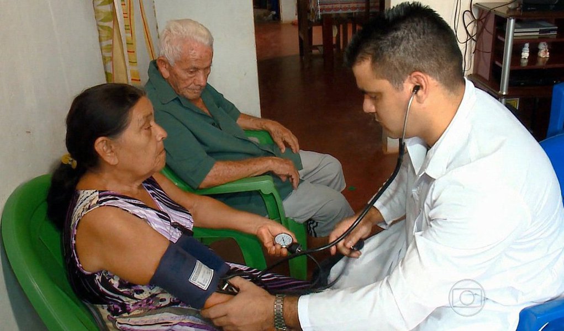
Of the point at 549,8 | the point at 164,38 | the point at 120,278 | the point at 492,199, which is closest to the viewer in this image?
the point at 492,199

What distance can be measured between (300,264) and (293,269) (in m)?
0.03

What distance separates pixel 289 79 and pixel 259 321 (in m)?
4.15

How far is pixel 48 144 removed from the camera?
1.40 metres

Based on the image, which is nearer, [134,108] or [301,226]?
[134,108]

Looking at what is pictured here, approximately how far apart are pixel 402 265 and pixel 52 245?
34.0 inches

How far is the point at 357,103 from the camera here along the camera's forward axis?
4293 millimetres

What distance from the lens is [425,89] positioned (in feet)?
3.42

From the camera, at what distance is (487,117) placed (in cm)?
106

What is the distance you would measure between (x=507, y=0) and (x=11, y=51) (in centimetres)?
262

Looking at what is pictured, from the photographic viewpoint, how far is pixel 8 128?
3.83ft

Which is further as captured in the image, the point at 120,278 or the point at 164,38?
the point at 164,38

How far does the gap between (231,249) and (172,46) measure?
1.01 m

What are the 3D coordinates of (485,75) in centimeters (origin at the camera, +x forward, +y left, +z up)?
(295, -122, 54)

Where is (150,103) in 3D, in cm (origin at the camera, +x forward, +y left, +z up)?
(130, 35, 16)

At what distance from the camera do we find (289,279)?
4.97 ft

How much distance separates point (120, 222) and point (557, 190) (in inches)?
38.2

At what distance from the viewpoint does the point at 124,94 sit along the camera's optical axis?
1.20 m

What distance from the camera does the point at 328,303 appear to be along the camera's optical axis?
1.09 m

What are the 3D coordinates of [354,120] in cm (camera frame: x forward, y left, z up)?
(390, -58, 36)

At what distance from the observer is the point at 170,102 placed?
73.5 inches

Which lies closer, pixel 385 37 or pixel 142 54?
pixel 385 37

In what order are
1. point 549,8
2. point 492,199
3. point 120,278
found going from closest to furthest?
point 492,199 → point 120,278 → point 549,8
